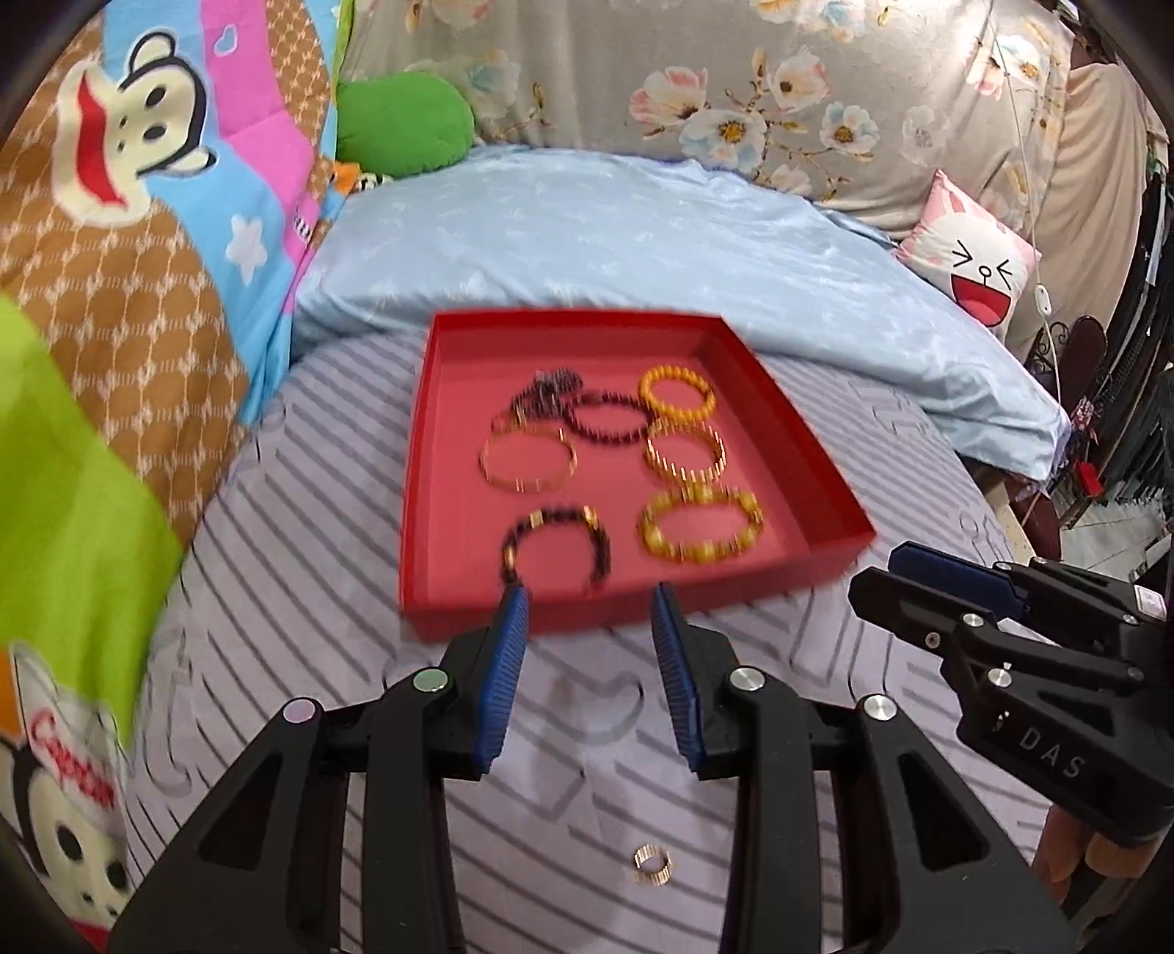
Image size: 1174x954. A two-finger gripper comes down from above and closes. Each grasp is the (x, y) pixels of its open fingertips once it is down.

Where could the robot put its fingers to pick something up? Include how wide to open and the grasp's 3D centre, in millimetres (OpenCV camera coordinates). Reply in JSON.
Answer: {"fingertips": [[395, 517], [442, 499]], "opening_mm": 27, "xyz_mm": [-89, 16, 227]}

